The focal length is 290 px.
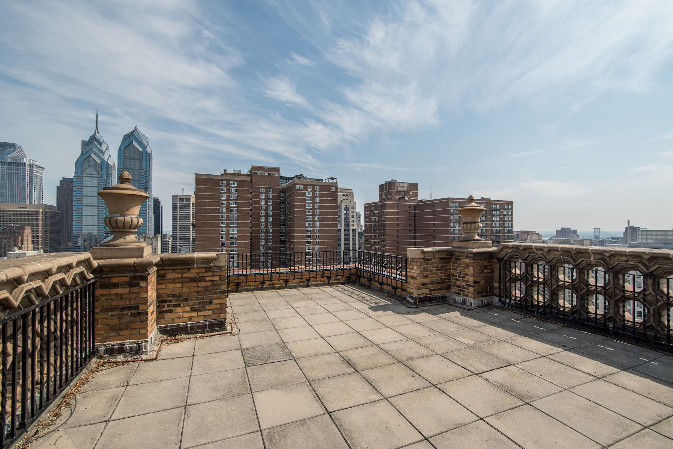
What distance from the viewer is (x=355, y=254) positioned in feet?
33.8

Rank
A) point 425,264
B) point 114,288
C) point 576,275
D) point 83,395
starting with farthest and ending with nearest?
point 425,264 → point 576,275 → point 114,288 → point 83,395

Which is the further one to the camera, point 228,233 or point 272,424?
point 228,233

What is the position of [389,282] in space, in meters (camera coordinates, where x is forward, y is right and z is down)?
(7.91, 1.47, 1.61)

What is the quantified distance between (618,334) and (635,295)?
70 centimetres

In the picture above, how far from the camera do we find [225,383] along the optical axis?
336 centimetres

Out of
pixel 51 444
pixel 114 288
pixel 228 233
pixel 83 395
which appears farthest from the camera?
pixel 228 233

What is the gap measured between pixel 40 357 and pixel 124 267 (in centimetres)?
145

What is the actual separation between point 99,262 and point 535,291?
7.80m

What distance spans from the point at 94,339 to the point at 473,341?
5600 millimetres

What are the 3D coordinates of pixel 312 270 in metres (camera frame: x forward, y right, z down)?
(9.18, -0.77, 1.46)

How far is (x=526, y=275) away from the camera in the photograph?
6090mm

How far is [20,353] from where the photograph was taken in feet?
8.72

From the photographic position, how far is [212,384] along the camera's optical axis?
334cm

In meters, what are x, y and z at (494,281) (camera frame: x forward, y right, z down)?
(6.78, 3.75, 1.34)

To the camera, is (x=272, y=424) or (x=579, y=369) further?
(x=579, y=369)

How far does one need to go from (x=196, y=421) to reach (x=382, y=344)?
274 cm

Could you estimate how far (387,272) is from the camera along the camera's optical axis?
8172 mm

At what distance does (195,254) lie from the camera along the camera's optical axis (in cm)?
498

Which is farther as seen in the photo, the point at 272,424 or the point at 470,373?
the point at 470,373

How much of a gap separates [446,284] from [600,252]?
3.03 m

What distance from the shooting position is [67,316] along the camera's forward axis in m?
3.31

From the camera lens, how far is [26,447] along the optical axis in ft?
7.64
